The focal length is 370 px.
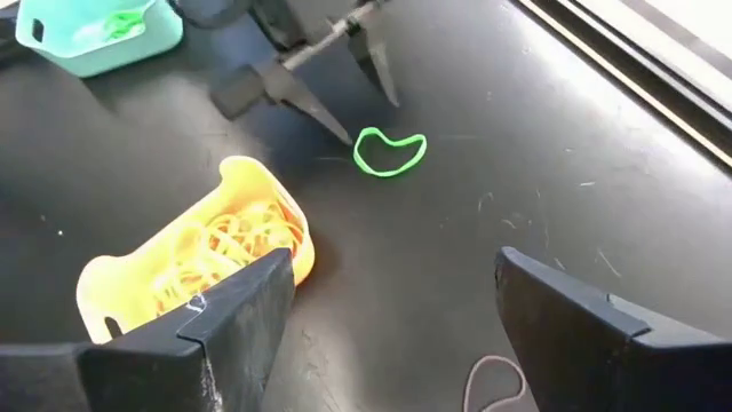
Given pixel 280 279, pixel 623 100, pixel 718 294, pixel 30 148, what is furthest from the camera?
pixel 30 148

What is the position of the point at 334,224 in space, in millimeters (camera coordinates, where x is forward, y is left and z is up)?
(315, 24, -17)

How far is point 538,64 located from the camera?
35.4 centimetres

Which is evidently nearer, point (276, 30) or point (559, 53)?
point (276, 30)

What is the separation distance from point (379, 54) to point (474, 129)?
0.108 meters

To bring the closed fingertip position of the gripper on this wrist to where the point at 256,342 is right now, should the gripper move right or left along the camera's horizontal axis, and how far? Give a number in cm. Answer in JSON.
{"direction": "left", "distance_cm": 3.3}

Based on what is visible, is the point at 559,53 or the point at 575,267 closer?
the point at 575,267

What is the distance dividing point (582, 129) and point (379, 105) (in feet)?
0.599

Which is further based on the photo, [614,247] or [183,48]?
[183,48]

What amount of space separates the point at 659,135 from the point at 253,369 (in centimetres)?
36.9

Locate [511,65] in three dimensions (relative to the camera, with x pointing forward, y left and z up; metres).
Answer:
(0.357, -0.145, 0.135)

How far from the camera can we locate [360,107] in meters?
0.361

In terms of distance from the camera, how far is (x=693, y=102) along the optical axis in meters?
0.310

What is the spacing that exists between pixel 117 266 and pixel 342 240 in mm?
172

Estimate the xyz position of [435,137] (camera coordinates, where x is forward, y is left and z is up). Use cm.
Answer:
(33.6, -6.6, 6.1)

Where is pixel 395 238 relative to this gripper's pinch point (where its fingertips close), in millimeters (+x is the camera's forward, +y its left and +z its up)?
(195, -16, -9)

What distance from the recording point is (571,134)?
1.047 feet

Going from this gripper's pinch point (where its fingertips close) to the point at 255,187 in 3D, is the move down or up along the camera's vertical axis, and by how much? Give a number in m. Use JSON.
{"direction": "up", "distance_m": 0.033}

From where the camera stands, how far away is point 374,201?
31.9 cm

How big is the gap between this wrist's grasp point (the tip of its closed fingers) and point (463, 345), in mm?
187

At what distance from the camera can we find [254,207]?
31.0cm

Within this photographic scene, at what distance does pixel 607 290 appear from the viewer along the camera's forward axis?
266 mm

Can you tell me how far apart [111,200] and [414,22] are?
14.11 inches

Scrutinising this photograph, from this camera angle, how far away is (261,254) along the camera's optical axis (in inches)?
11.65

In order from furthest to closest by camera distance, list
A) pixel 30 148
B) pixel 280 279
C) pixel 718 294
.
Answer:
1. pixel 30 148
2. pixel 718 294
3. pixel 280 279

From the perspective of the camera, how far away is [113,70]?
0.430 m

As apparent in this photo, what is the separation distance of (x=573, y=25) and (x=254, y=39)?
0.337 meters
